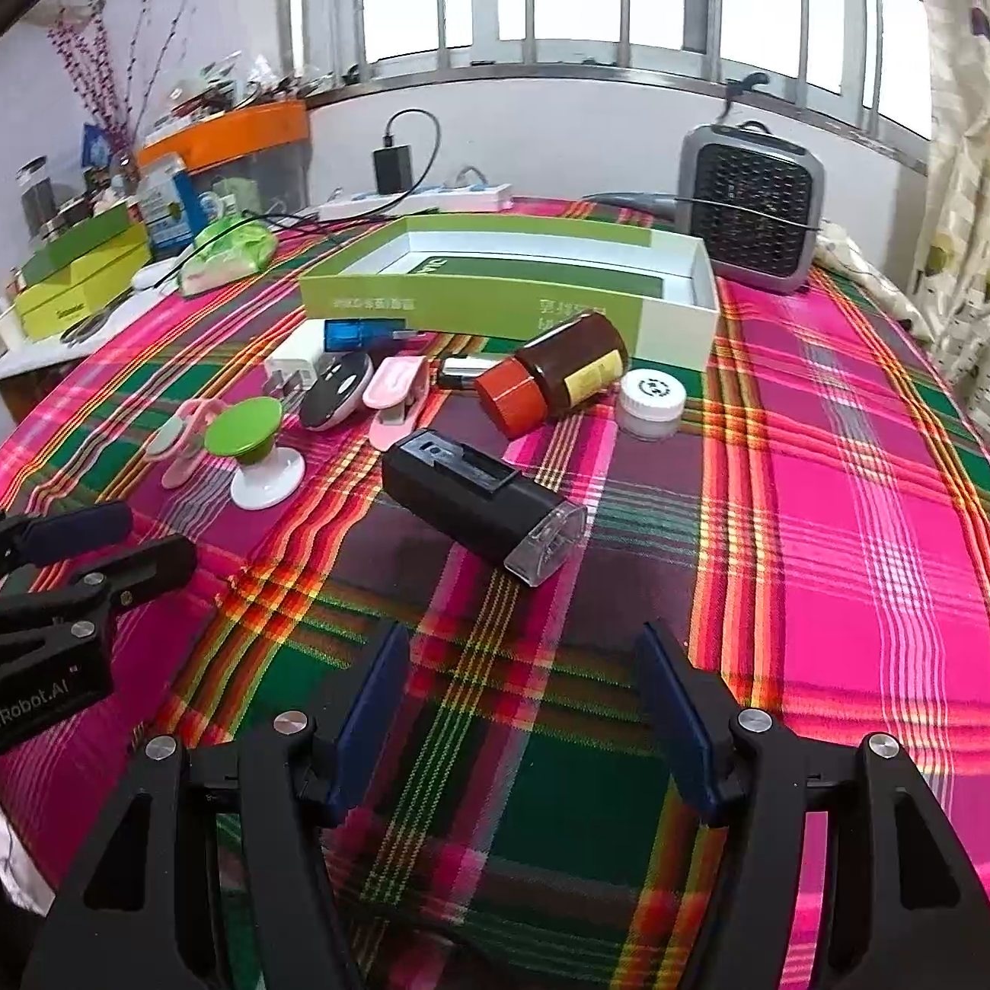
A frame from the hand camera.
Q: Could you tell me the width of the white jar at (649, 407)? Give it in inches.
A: 1.0 inches
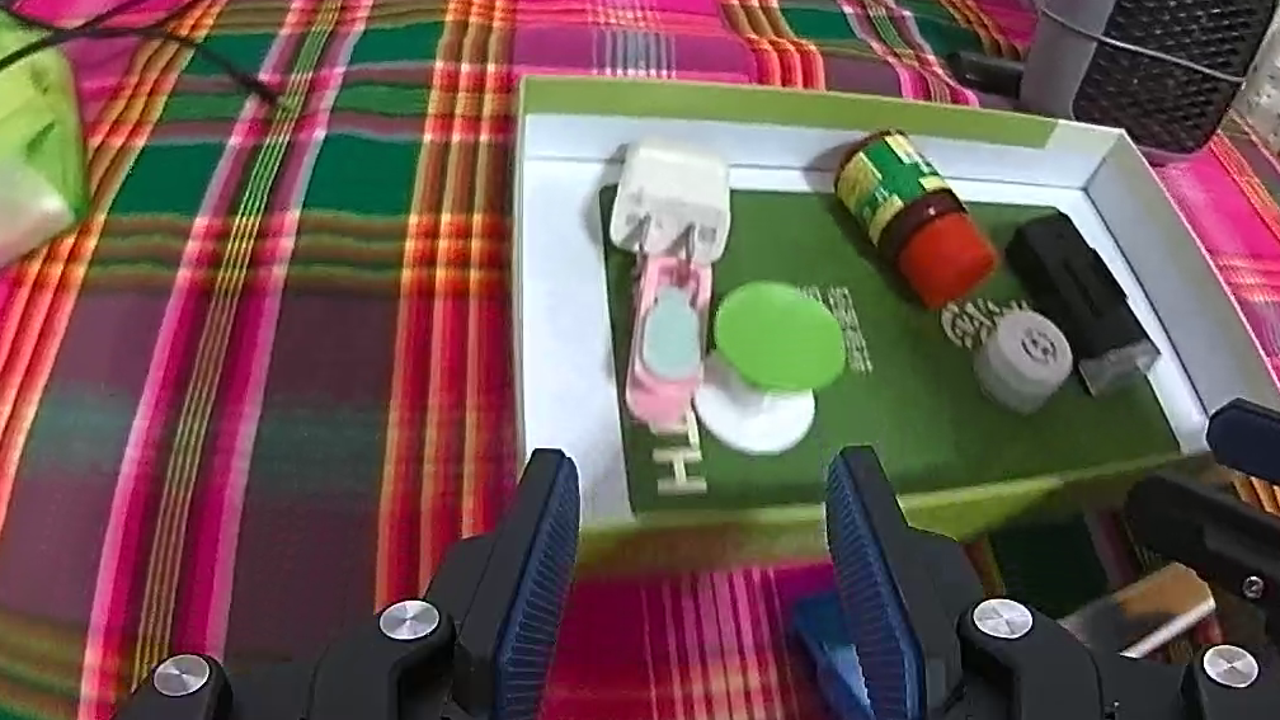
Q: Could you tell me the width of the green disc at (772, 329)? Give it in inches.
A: 1.3 inches
